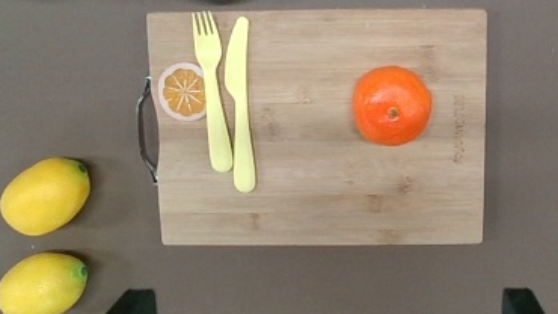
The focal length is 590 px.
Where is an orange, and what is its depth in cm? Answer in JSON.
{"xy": [391, 97], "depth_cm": 51.4}
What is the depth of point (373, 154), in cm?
58.0
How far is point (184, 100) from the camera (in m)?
0.569
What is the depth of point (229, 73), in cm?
56.5
